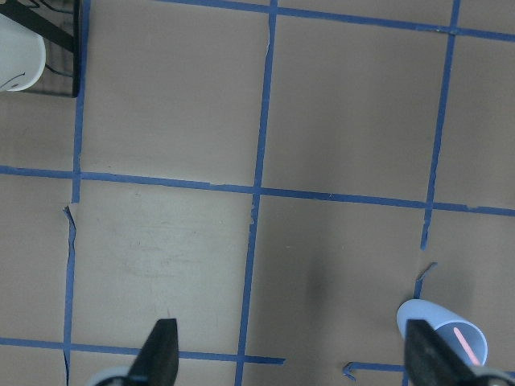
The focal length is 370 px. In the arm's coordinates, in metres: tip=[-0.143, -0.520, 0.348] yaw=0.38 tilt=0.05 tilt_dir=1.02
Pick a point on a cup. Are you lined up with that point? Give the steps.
Cup: pixel (442, 319)
Going straight down, the gripper lands at: (258, 217)
Error right in the picture ≈ 0.211 m
Error up in the picture ≈ -0.112 m
Picture right, in the arm's axes = (cos(yaw), sin(yaw)) = (cos(0.38), sin(0.38)) = (0.929, 0.371)
Picture up, in the arm's axes = (-sin(yaw), cos(yaw)) = (-0.371, 0.929)
Move = error right × picture right + error up × picture up = 0.211 × (0.929, 0.371) + (-0.112) × (-0.371, 0.929) = (0.238, -0.026) m
Target = tip + move = (-0.143, -0.520) + (0.238, -0.026) = (0.095, -0.546) m
Distance to move = √(0.238² + (-0.026)²) = 0.239 m
Lined up (within 0.02 m)? 0.239 ≥ 0.02, so no
